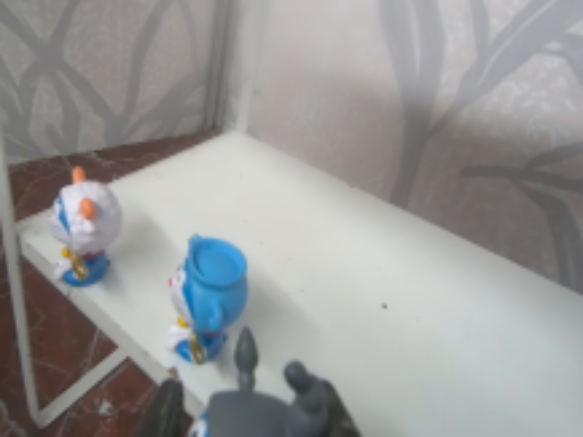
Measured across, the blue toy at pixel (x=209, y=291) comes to 2.7 cm.
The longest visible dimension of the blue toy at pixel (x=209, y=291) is 4.8 cm.
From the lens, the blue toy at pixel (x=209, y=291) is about 13.9 cm away.
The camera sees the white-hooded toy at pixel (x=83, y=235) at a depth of 16.3 cm.
